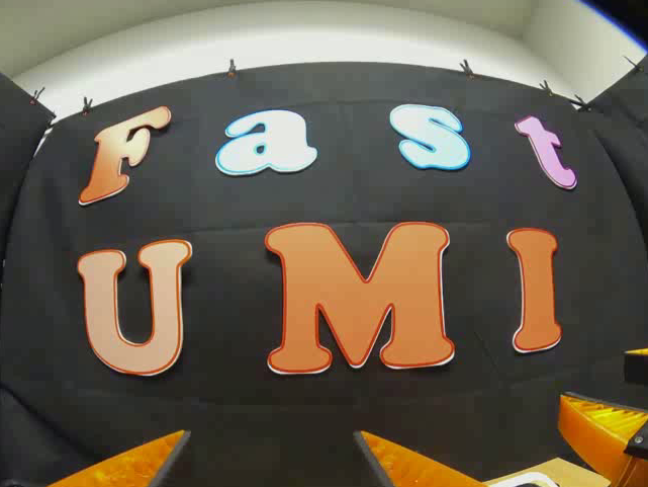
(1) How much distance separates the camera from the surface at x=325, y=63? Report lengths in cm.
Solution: 82.9 cm
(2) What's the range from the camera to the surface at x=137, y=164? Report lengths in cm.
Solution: 73.8 cm
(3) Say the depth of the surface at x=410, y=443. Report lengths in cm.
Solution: 55.2 cm
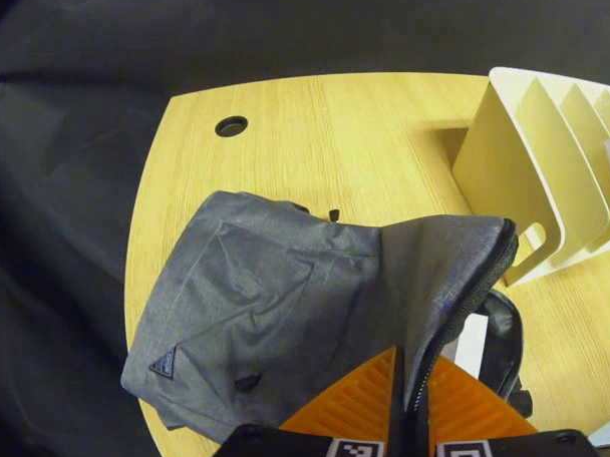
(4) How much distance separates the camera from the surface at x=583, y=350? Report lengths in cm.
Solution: 27.2 cm
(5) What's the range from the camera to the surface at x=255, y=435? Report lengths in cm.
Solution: 7.1 cm
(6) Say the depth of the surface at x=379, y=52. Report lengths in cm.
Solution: 54.0 cm
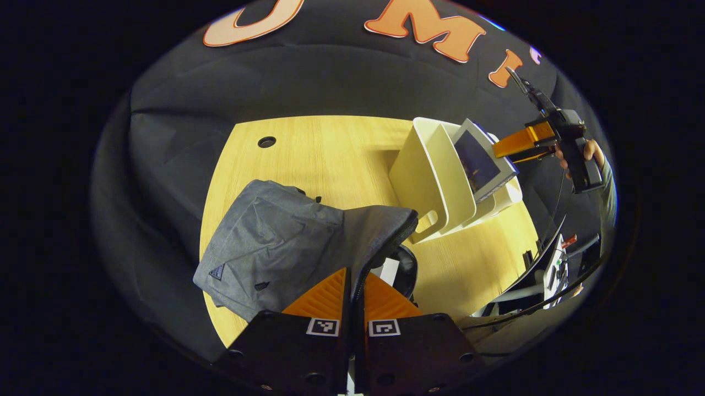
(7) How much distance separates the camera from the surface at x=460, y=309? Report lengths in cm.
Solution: 29.6 cm
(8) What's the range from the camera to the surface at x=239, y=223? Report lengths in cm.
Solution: 29.4 cm
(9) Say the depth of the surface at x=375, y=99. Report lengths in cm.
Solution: 52.1 cm
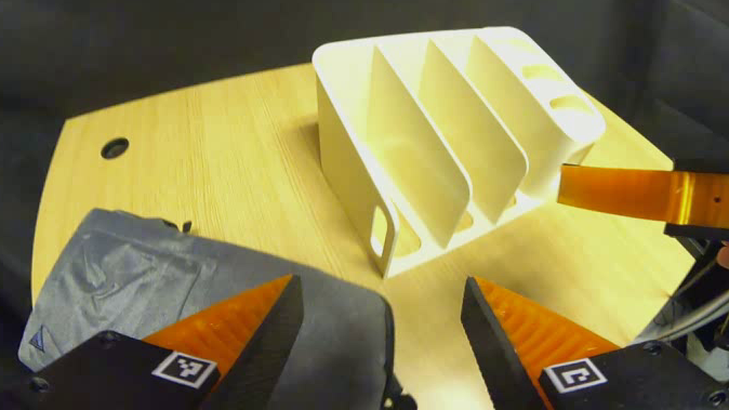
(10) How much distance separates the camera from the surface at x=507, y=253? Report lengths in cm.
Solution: 42.3 cm
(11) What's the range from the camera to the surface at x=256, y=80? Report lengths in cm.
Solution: 62.6 cm
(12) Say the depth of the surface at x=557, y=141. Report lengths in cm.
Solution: 37.4 cm
